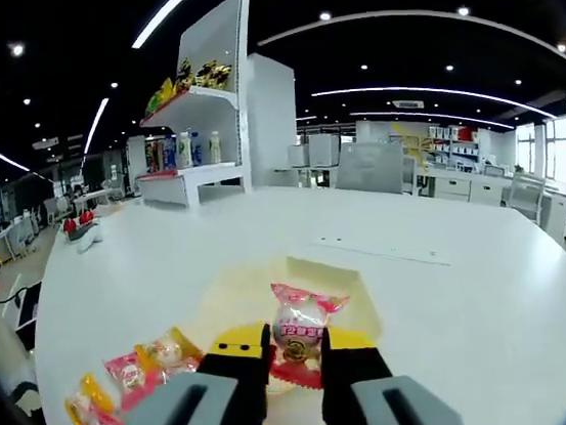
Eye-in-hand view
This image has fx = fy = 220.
3D distance between the wrapped marshmallow at (x=303, y=325) and the pale yellow bowl at (x=361, y=293) = 153 mm
the pale yellow bowl at (x=361, y=293) depth = 224 mm
the wrapped marshmallow at (x=303, y=325) range from camera = 98 mm
front-most of the white table at (x=469, y=312), pixel (x=420, y=164) = the white table at (x=469, y=312)
